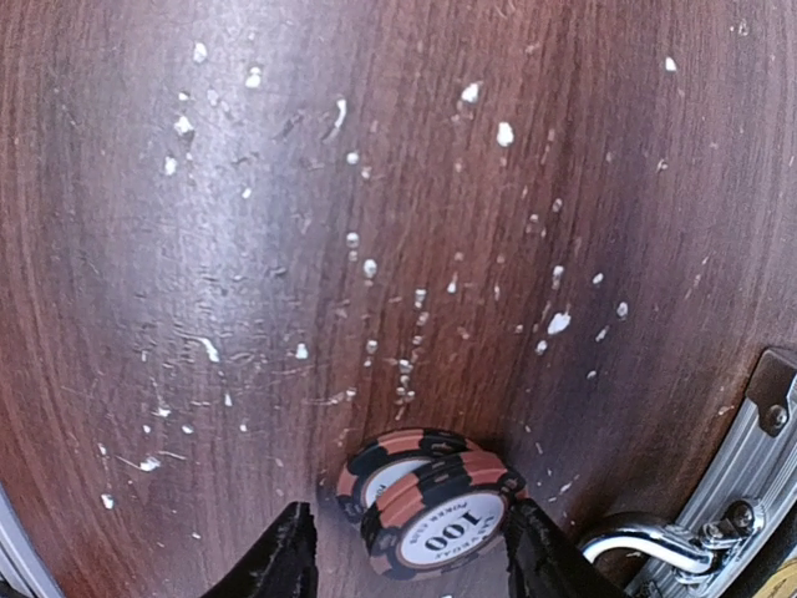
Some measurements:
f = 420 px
Up or down, and how much, to bring the fingers in line with the chip seen at column 396, row 454 in the wrist camera picture? Answer in a sentence.
Answer: It's 19 mm up.
To get my fingers lined up with the chip seen at column 396, row 454, which way and how far do I move sideways? Tell me briefly.
Answer: 4 mm left, roughly.
How far away from the viewer does the chip seen at column 396, row 454 sit? Answer in a sentence.
Answer: I'd estimate 90 mm.
